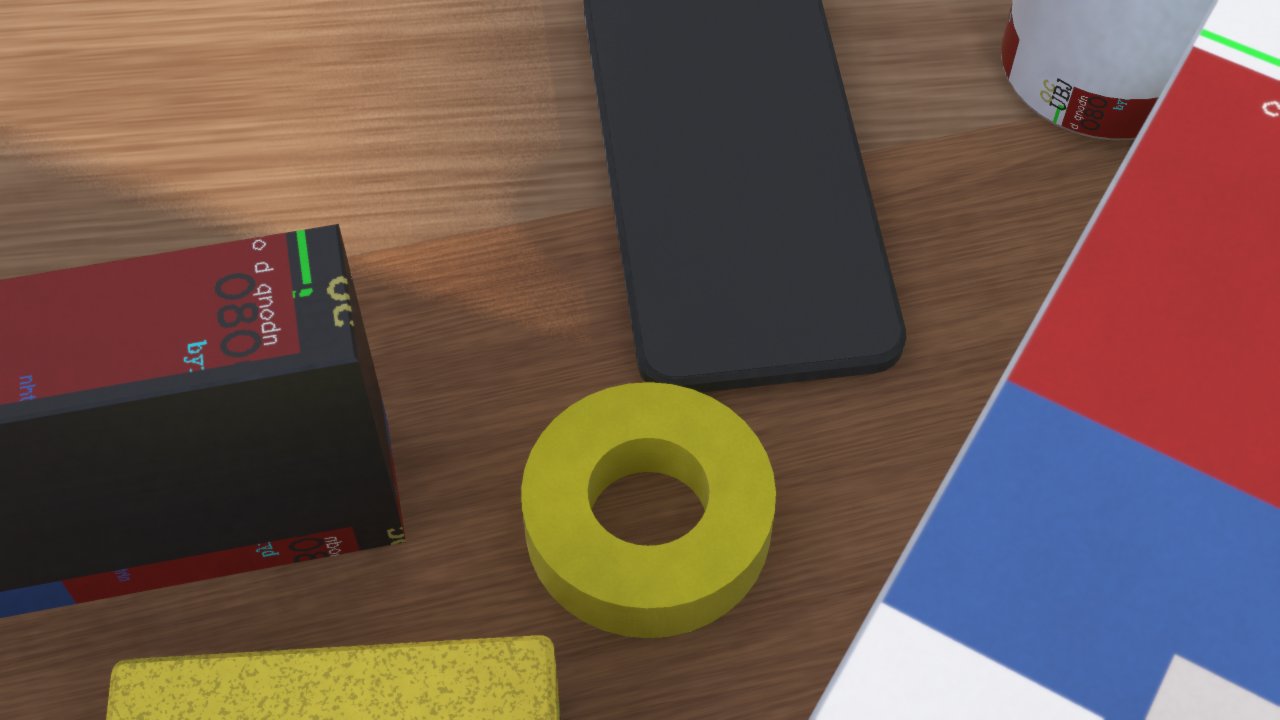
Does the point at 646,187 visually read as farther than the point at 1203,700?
Yes

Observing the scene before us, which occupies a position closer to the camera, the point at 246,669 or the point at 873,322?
the point at 246,669

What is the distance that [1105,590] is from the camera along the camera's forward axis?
0.692 feet

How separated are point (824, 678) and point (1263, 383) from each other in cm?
22.6

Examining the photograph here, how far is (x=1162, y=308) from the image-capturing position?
0.234 m

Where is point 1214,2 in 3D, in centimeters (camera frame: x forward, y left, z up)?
(26.5, -9.0, 5.6)

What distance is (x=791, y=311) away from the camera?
48.7 centimetres

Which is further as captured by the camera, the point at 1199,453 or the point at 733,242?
the point at 733,242

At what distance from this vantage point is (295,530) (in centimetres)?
43.7

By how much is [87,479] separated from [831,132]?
0.813 feet

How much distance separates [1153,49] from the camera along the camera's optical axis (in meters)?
0.492

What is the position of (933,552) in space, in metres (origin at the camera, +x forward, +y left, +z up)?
(0.214, -0.037, -0.024)

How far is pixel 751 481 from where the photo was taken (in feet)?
1.460

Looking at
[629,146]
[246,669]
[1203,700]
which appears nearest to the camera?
[1203,700]

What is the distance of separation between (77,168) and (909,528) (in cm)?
27.8

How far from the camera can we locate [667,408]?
0.457 meters

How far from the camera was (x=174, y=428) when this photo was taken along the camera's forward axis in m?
0.386

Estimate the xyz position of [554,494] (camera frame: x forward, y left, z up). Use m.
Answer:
(0.443, 0.022, -0.035)

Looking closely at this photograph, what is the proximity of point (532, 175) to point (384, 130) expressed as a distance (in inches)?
2.00

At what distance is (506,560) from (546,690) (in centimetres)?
6.5

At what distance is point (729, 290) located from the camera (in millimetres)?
491

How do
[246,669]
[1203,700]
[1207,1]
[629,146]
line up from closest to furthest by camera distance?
[1203,700] → [246,669] → [1207,1] → [629,146]

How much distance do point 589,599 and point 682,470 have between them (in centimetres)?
5.0
